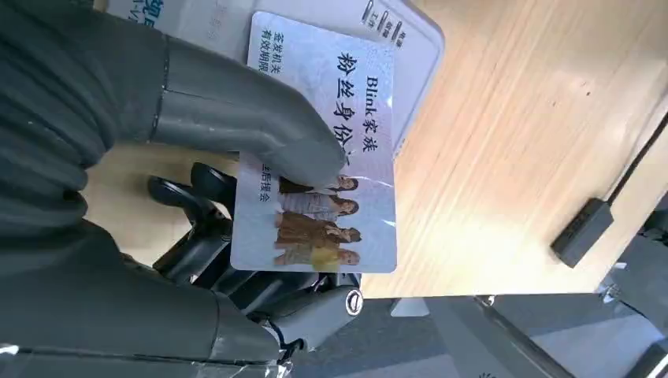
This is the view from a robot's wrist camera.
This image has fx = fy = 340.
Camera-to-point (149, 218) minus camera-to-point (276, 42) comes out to 2.7 cm.
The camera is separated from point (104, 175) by 14.4 cm.
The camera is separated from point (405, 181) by 21.7 cm.
